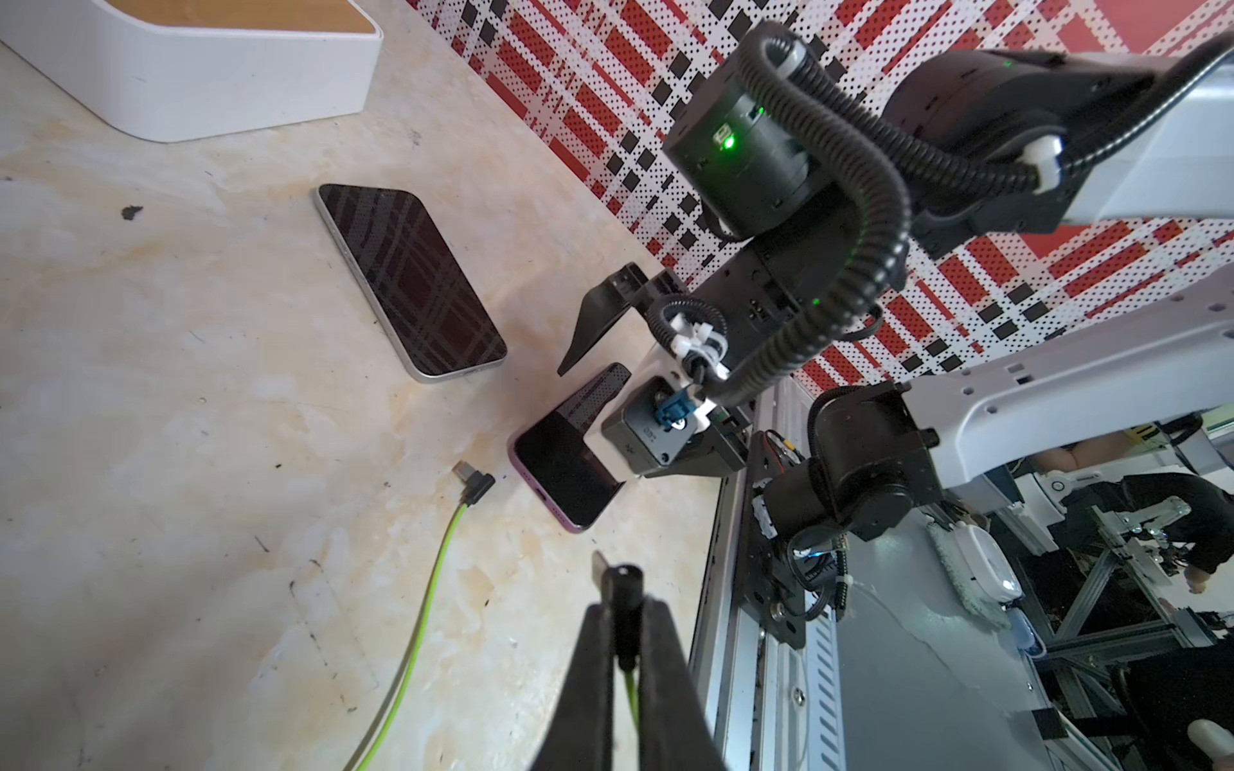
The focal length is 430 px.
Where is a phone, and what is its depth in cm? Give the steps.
Position in the image: (430, 311)
Endpoints: (356, 186), (466, 373)
Size in pixels = √((466 - 356)² + (373 - 186)²) = 217 px
Actual size ≈ 15.0 cm
Depth = focal length × actual size / size in pixels = 430 × 15.0 / 217 = 29.7 cm
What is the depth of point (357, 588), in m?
0.19
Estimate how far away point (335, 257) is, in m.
0.27
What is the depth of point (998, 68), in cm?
18.2
